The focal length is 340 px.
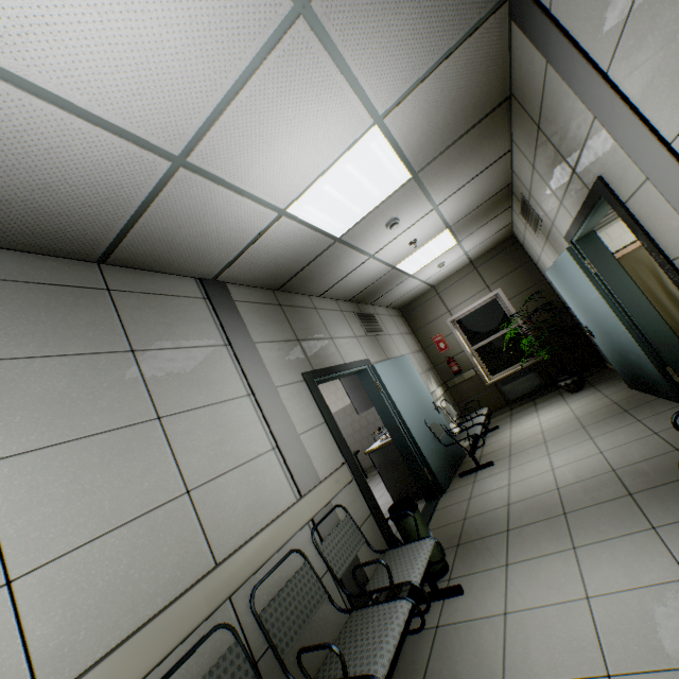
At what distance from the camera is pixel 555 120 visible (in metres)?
2.53

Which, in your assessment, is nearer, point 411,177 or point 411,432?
point 411,177

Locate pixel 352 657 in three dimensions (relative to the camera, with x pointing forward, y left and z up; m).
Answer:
(1.77, -0.07, -1.66)

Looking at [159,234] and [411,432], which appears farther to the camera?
[411,432]

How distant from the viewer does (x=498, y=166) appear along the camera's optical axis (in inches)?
160

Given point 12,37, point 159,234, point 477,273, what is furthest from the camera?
point 477,273

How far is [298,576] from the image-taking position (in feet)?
7.30

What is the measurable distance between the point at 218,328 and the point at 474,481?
3.90m

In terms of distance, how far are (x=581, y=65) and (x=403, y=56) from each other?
978mm

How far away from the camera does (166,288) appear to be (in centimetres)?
277

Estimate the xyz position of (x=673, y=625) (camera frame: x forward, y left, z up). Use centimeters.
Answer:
(160, -157, -134)

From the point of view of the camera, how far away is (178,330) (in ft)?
8.64

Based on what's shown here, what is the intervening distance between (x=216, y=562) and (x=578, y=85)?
3.45 meters

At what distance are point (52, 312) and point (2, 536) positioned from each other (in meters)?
1.17

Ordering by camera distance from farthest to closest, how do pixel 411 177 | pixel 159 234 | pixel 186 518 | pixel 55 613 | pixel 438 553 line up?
pixel 411 177 → pixel 438 553 → pixel 159 234 → pixel 186 518 → pixel 55 613

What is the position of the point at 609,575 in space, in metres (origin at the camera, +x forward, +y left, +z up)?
(2.04, -1.62, -1.42)

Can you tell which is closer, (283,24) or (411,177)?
(283,24)

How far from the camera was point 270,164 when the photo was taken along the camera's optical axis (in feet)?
7.64

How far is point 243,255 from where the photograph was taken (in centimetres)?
313

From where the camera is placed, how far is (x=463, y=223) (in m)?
5.24

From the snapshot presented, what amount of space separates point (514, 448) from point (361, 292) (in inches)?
133

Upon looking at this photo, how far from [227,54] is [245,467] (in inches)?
95.4

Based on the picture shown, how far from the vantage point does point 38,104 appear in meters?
1.42
